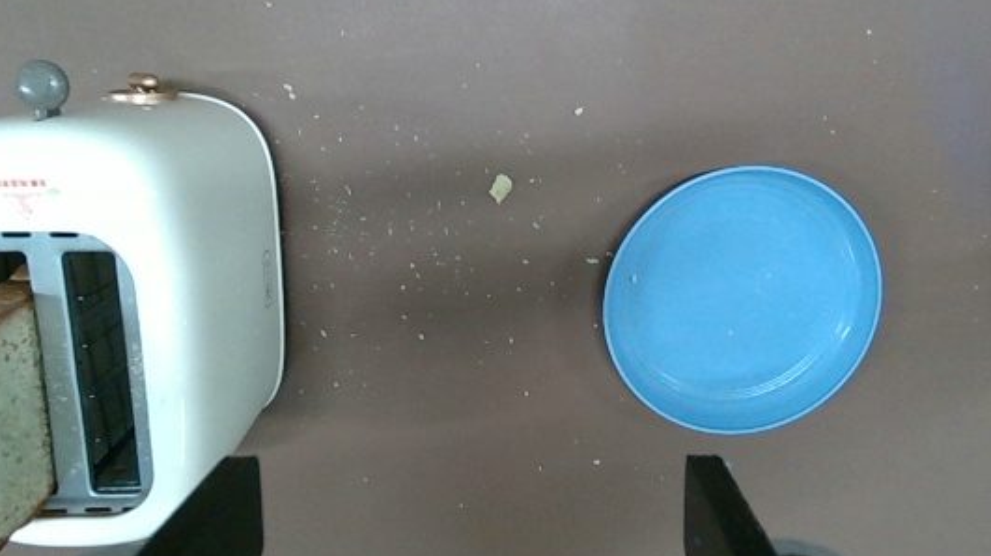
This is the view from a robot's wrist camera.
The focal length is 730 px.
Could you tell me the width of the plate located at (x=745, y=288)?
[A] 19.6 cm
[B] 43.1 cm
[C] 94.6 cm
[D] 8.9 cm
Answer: [A] 19.6 cm
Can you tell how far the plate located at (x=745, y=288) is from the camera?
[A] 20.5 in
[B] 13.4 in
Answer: [A] 20.5 in
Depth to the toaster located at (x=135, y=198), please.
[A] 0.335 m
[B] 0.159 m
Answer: [A] 0.335 m
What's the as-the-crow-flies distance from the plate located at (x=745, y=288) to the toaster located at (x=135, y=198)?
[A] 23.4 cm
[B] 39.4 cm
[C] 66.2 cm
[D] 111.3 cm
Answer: [B] 39.4 cm
